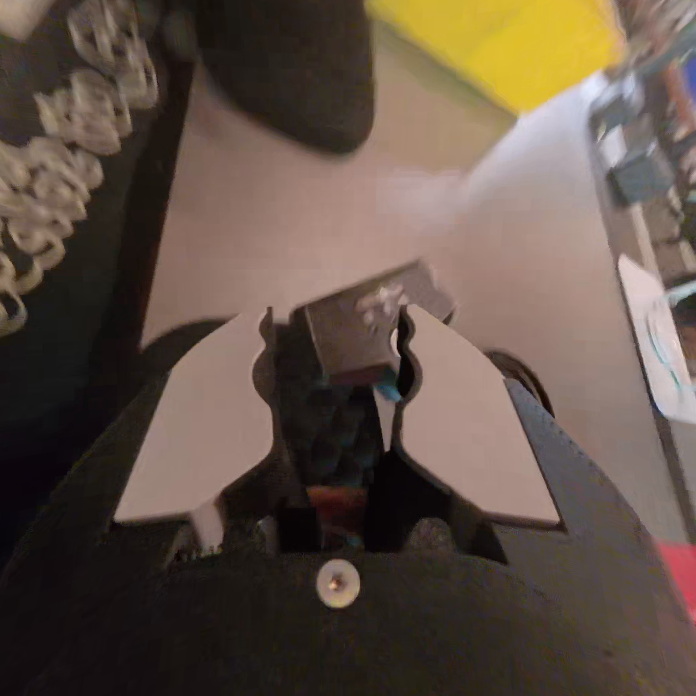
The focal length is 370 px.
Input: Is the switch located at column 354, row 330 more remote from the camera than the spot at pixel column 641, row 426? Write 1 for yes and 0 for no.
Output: 0
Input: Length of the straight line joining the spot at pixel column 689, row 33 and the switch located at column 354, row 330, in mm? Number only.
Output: 983
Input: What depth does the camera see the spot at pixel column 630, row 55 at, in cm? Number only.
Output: 199
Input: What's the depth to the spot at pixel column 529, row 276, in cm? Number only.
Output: 37
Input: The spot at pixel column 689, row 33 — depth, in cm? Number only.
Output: 66
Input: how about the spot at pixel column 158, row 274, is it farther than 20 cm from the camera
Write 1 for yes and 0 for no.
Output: 0
